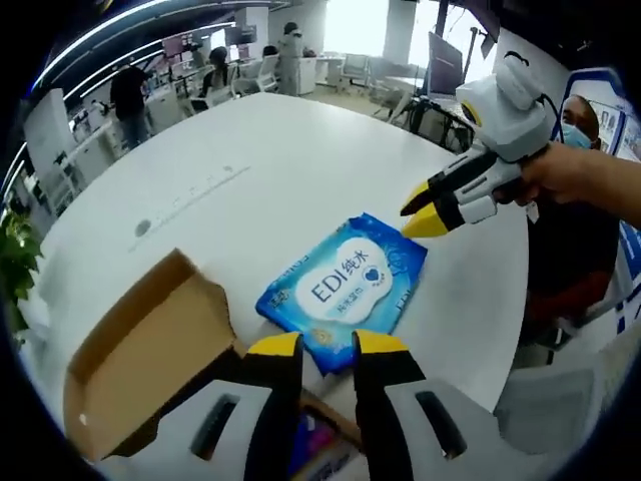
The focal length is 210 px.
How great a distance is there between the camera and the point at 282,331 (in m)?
0.20

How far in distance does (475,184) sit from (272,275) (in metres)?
0.23

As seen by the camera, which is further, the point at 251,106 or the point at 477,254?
the point at 251,106

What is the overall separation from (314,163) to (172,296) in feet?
1.11

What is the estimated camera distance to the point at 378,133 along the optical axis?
523 mm

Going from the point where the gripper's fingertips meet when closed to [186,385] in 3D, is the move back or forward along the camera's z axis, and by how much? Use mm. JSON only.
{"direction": "back", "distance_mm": 31}

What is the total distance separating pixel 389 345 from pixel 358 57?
189.69 inches

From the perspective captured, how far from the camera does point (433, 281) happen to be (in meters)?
0.25

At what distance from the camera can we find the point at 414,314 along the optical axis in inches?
8.83

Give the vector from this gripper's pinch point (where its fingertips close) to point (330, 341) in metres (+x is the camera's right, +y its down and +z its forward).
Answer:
(0.004, 0.039, 0.045)

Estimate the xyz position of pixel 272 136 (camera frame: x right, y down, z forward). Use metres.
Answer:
(-0.140, -0.257, 0.478)

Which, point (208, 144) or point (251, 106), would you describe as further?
point (251, 106)

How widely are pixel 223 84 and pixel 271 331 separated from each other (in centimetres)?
256.8

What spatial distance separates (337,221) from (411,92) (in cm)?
204.3

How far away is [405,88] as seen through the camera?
62.98 inches

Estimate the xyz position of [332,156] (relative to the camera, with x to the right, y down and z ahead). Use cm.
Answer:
(0.7, -17.1, 42.1)

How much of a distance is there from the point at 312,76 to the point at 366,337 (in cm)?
443.9

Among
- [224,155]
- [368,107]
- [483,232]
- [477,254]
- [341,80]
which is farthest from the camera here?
[341,80]

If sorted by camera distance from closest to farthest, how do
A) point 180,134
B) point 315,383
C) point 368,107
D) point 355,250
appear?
point 315,383 < point 355,250 < point 180,134 < point 368,107

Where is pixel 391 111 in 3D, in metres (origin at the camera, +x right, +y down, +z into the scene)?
(0.736, -1.490, 2.088)

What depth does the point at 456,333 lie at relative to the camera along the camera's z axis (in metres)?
0.21

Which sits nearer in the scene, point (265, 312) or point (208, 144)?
point (265, 312)

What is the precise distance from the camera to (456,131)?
1.50m

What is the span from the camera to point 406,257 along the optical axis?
23.4cm

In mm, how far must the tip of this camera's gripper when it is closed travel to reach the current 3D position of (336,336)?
62

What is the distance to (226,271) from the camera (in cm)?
24.6

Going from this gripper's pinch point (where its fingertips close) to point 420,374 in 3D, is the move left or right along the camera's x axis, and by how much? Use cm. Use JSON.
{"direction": "right", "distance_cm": 3.9}
